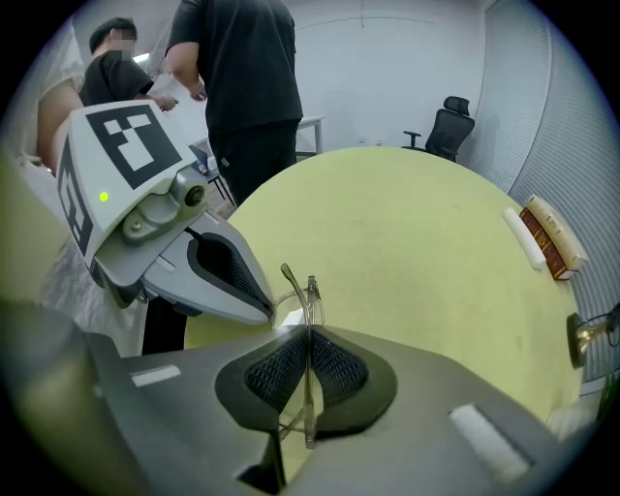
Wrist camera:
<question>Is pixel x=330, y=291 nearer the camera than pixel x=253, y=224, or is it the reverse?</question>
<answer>Pixel x=330, y=291.</answer>
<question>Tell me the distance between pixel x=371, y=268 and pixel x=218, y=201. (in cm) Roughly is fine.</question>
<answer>223 cm.</answer>
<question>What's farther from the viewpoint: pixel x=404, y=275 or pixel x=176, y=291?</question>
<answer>Pixel x=404, y=275.</answer>
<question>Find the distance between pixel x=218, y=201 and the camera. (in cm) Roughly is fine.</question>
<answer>179 cm.</answer>
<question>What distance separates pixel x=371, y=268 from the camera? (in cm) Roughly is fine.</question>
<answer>17 cm.</answer>
